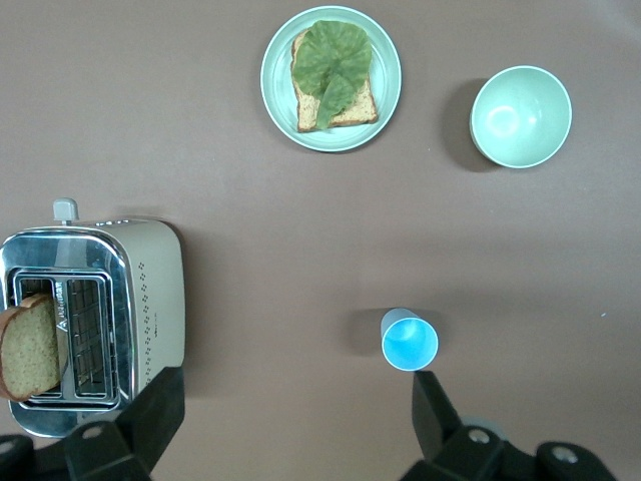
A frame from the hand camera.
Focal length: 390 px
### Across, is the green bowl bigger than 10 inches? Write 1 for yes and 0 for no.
0

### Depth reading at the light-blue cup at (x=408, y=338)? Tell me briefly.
The light-blue cup at (x=408, y=338) sits about 23.1 inches away.

